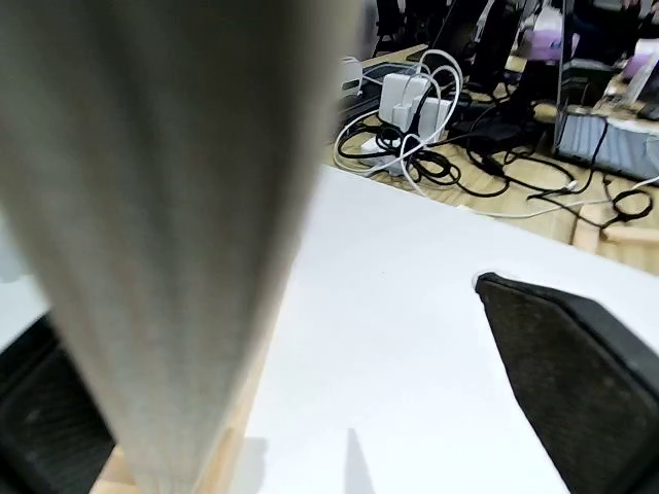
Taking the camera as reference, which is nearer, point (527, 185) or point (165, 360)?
point (165, 360)

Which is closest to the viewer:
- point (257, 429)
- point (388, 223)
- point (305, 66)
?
point (305, 66)

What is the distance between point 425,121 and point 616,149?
1.242 ft

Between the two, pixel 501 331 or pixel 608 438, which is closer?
pixel 608 438

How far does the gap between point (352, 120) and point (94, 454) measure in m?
0.580

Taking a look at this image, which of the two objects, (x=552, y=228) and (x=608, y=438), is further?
(x=552, y=228)

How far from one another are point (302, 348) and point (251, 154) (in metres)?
0.205

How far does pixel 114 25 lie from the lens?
3.3 cm

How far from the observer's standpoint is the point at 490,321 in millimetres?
86

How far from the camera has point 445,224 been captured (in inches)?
14.27

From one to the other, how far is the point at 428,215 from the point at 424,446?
25.3 centimetres

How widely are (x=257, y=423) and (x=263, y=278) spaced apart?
0.562 feet

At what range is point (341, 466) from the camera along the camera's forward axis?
0.597ft

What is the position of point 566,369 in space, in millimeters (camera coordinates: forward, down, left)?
(61, 20, -46)

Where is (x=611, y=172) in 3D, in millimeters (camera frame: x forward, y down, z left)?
(524, -155, -476)

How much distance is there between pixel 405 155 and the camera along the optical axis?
1.550 feet

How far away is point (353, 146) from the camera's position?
492 mm

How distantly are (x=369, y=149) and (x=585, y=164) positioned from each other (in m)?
0.379

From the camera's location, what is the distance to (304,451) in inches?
7.29

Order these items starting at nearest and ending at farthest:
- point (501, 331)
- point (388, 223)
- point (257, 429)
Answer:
point (501, 331) → point (257, 429) → point (388, 223)

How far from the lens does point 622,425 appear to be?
48 mm

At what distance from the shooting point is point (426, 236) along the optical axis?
13.51 inches

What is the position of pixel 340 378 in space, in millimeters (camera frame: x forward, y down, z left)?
(219, 80, -8)
